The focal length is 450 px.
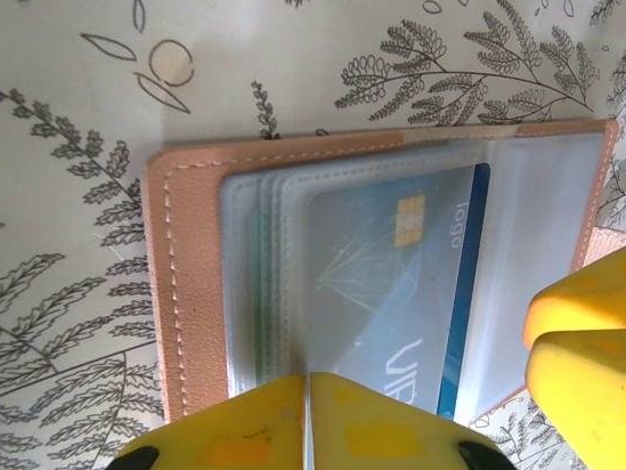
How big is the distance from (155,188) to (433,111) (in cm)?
7.1

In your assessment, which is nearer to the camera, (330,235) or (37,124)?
(37,124)

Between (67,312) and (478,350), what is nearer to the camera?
(67,312)

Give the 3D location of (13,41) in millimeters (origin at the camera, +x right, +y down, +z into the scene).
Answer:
(-41, -27, 59)

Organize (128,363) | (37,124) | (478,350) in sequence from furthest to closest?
(478,350) > (128,363) > (37,124)

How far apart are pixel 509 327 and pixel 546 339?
65mm

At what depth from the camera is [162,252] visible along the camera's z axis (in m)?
0.079

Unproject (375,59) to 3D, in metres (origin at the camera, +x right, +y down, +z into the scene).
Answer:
(0.013, -0.038, 0.096)

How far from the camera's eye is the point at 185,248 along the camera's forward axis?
0.080 m

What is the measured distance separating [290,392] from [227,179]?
0.040 m

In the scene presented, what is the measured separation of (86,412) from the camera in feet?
0.269

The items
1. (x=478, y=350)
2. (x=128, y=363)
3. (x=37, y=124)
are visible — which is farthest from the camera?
(x=478, y=350)

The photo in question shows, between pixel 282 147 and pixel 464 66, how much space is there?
5.7cm

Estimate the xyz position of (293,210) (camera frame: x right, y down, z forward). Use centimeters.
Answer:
(-0.4, -0.5, 8.6)

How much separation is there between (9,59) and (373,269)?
0.258 feet

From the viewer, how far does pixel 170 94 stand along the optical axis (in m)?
0.073

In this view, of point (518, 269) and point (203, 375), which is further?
point (518, 269)

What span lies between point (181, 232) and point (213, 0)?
1.56 inches

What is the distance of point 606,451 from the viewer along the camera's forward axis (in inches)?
3.31

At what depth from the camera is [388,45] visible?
0.097 metres

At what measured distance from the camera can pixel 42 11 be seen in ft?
0.198

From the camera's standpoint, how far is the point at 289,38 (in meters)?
0.083

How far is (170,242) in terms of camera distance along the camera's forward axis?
0.259 feet
